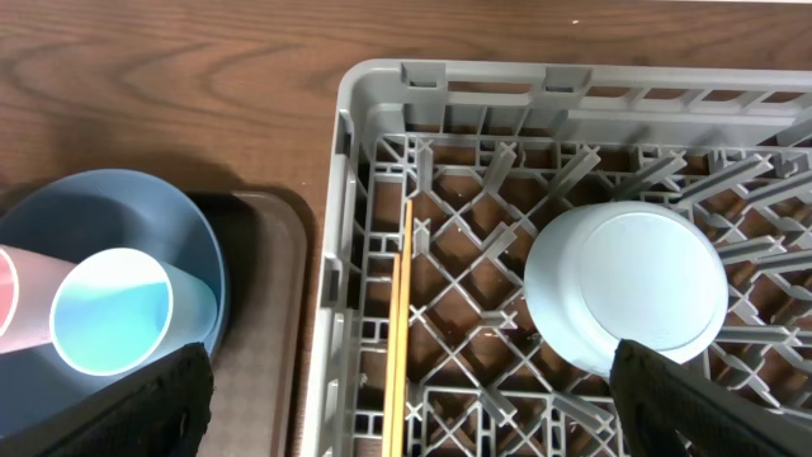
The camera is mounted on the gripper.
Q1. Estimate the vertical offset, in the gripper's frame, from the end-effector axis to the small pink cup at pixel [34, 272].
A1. Down 2.6 inches.

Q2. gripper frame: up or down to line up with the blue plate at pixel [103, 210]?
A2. Down.

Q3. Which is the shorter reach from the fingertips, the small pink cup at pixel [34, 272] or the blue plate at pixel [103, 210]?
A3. The small pink cup.

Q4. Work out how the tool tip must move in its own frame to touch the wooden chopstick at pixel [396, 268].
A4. Left 0.2 inches, down 3.6 inches, forward 8.1 inches.

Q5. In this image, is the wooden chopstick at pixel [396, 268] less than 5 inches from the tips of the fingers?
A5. No.

